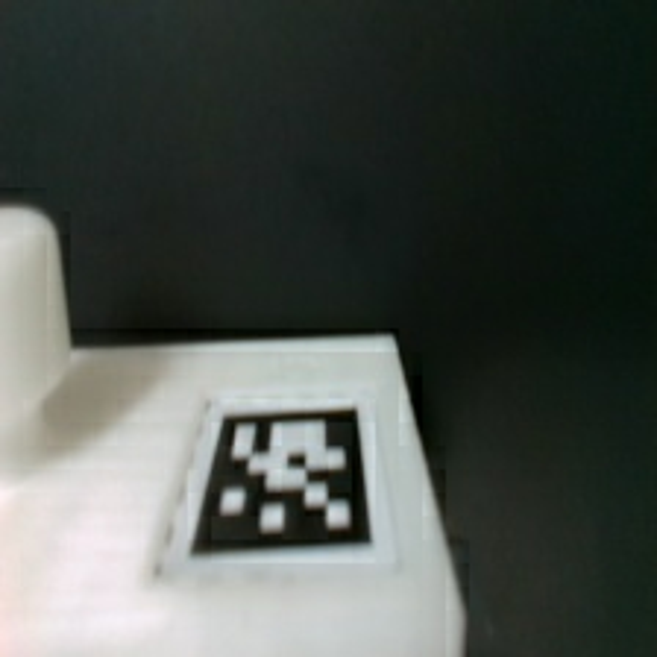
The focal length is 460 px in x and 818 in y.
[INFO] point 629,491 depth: 95 mm.
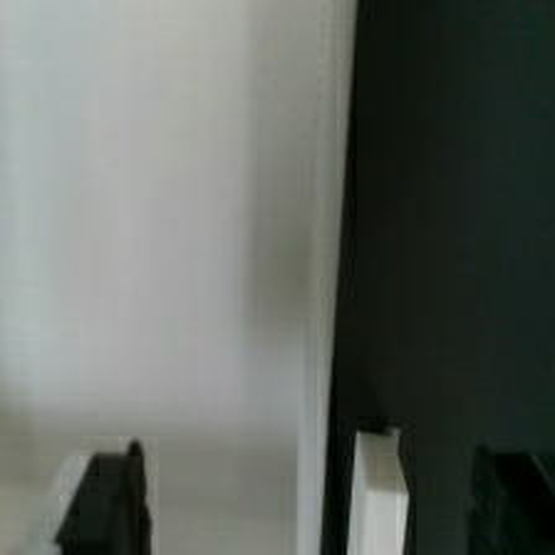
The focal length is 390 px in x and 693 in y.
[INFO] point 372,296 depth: 205 mm.
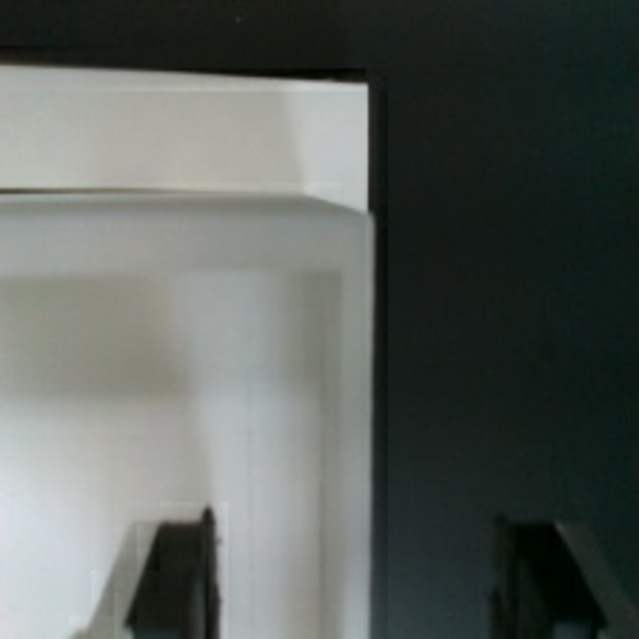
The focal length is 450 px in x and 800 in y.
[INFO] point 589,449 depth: 202 mm.
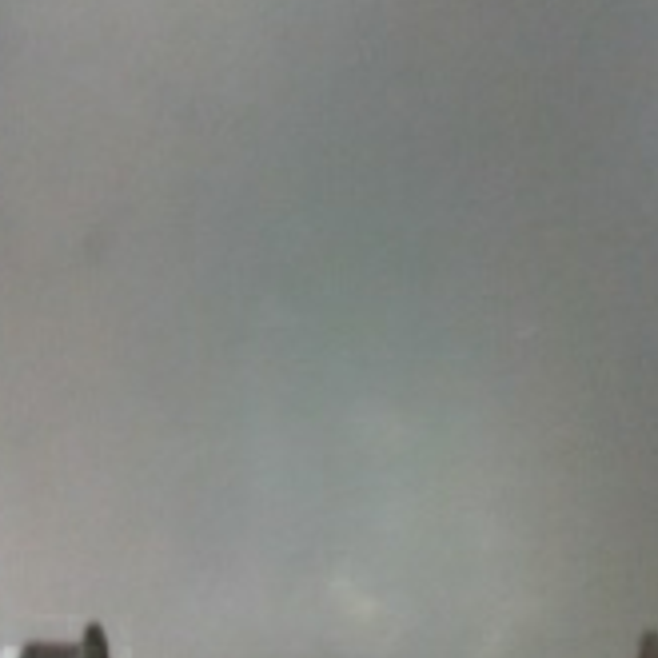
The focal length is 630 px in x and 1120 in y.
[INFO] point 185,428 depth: 151 mm.
